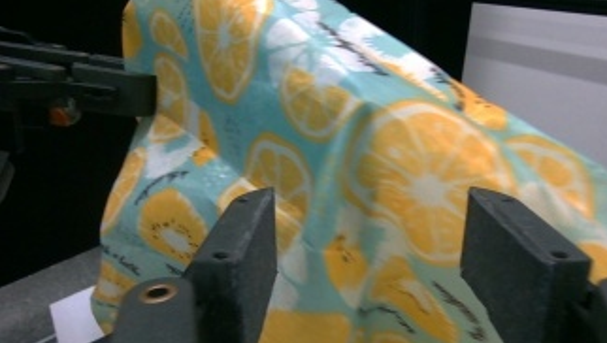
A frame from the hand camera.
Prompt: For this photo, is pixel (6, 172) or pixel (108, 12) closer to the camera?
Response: pixel (6, 172)

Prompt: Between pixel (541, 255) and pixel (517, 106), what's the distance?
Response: 165.8 centimetres

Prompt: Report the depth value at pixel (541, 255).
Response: 7.0 centimetres

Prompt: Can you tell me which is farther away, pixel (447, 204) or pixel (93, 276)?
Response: pixel (93, 276)

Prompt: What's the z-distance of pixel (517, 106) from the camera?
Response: 151.2 centimetres

